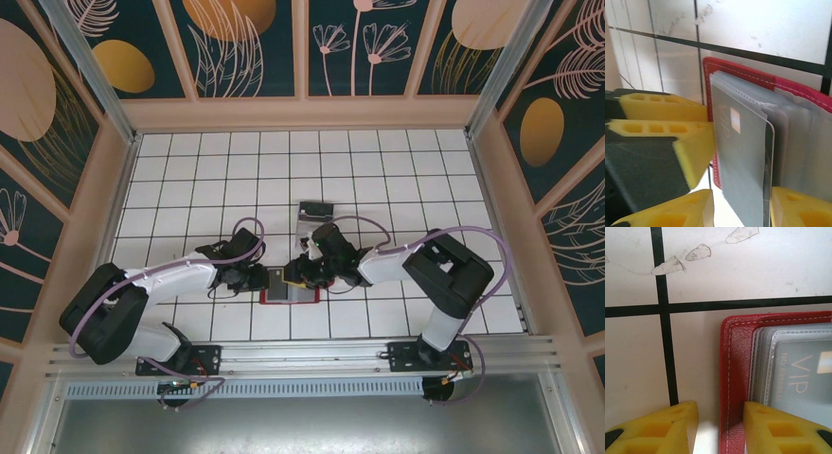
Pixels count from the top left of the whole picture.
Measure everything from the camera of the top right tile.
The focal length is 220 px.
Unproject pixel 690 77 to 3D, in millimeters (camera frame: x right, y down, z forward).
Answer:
(-22, -29, 177)

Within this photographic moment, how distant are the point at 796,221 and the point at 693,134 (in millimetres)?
73

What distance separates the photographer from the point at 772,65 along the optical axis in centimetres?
9.6

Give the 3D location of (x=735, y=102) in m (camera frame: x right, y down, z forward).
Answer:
(0.008, -0.005, 0.101)

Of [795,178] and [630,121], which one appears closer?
[795,178]

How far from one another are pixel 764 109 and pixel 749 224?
7.8 cm

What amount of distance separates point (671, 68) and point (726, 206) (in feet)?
0.450

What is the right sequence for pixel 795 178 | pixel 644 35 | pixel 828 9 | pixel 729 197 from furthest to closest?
pixel 644 35
pixel 729 197
pixel 795 178
pixel 828 9

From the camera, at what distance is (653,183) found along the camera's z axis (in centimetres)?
11.7

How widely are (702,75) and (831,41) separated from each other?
0.335 ft

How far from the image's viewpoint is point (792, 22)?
8.2 cm

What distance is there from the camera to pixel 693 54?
0.163m

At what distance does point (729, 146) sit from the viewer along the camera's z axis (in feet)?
0.396

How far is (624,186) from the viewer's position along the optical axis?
11.3 centimetres

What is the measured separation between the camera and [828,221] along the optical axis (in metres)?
0.065

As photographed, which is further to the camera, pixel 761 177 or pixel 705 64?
pixel 705 64

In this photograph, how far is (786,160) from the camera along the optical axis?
8.8cm

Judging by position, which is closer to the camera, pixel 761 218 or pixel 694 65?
pixel 761 218

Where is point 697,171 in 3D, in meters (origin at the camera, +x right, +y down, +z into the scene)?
(-0.012, 0.034, 0.126)

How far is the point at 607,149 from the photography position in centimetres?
10.3

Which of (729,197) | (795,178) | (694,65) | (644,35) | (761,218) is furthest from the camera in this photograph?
(644,35)

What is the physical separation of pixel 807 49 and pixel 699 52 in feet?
0.297

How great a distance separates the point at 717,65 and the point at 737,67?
0.020 meters
